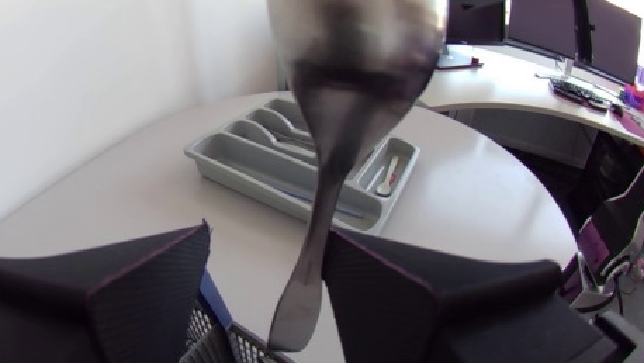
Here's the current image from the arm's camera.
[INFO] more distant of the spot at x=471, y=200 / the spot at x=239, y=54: the spot at x=239, y=54
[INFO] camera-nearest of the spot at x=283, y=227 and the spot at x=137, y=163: the spot at x=283, y=227
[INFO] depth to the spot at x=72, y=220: 0.427 metres
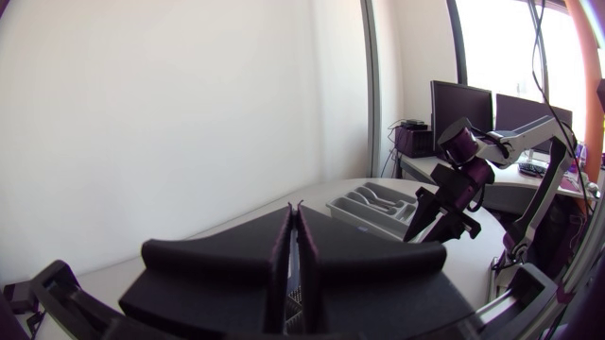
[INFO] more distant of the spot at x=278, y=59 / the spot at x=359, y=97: the spot at x=359, y=97
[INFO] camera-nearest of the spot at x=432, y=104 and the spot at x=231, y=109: the spot at x=231, y=109
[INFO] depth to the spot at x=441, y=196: 0.294 metres
